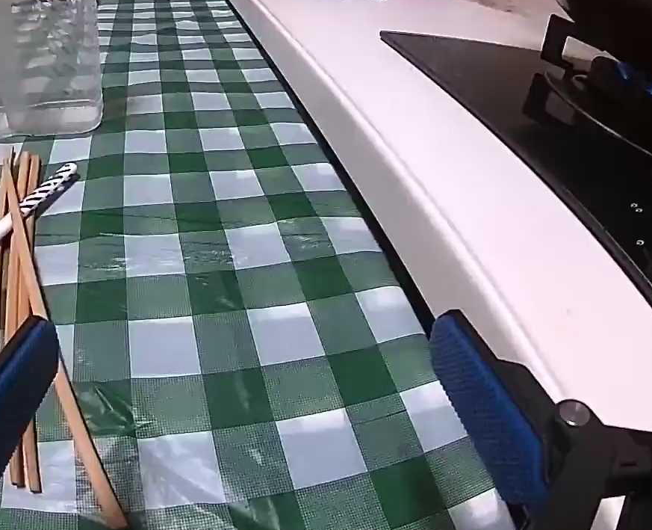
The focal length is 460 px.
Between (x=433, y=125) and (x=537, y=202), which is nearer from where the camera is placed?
(x=537, y=202)

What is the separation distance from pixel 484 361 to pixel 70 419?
154mm

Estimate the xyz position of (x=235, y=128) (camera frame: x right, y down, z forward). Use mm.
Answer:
(-70, -107, 343)

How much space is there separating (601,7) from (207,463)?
39.7 centimetres

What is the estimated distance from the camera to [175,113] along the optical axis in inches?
13.59

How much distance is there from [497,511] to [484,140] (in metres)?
0.217

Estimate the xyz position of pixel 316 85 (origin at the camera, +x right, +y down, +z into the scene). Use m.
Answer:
(-0.005, -0.131, 0.319)

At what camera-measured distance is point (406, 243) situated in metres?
0.232

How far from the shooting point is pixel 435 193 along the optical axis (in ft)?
0.730

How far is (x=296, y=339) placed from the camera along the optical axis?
217 millimetres

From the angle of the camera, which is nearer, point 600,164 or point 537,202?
point 537,202

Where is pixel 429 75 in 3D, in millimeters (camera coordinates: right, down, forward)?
(89, -150, 348)

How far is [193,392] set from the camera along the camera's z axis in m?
0.186

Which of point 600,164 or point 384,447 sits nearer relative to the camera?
point 384,447

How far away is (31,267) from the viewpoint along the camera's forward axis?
0.676ft

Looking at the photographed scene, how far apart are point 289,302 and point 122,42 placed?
0.410 metres

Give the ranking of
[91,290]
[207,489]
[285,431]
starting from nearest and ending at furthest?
[207,489] → [285,431] → [91,290]

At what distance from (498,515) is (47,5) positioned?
0.395 meters

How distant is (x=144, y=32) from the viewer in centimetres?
48.0

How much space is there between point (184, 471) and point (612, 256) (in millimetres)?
228

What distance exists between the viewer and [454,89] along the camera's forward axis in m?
0.323

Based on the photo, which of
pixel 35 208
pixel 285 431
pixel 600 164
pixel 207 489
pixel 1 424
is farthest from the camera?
pixel 600 164

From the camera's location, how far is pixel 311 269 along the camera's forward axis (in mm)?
250
